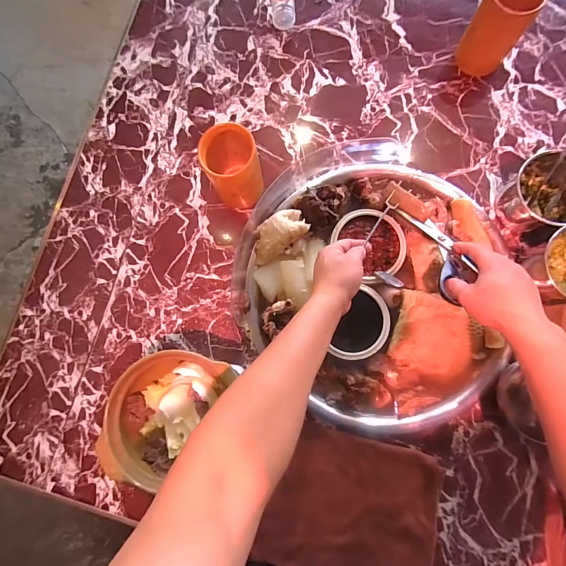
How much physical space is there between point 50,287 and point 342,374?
0.533 metres

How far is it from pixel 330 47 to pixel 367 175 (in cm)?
28.0

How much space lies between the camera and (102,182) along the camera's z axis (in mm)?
610

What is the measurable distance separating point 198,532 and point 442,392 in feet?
1.400

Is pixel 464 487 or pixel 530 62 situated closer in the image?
pixel 464 487

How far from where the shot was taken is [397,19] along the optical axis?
2.078ft

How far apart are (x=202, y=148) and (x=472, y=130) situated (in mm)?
482

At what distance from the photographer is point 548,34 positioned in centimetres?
61.0

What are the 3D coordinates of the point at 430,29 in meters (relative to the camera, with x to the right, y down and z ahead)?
(0.287, -0.492, 0.629)

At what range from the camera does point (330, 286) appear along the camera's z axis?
417 mm

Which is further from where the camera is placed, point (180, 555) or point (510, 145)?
point (510, 145)

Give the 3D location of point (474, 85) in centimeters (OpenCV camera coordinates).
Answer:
(35.6, -36.6, 60.1)

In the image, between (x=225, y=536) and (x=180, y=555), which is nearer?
(x=180, y=555)

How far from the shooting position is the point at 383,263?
546mm

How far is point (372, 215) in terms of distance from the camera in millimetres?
547

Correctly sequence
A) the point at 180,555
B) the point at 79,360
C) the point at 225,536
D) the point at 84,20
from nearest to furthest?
the point at 180,555 < the point at 225,536 < the point at 79,360 < the point at 84,20

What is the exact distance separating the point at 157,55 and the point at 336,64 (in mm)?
359

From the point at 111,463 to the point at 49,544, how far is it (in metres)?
1.513

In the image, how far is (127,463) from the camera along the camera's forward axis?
42.7cm

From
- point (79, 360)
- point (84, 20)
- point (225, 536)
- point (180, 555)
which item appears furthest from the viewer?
point (84, 20)

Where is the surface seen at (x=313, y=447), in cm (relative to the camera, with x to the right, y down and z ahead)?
(4.8, 25.9, 51.0)

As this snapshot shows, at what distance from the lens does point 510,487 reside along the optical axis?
49.1 cm

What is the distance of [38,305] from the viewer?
572mm
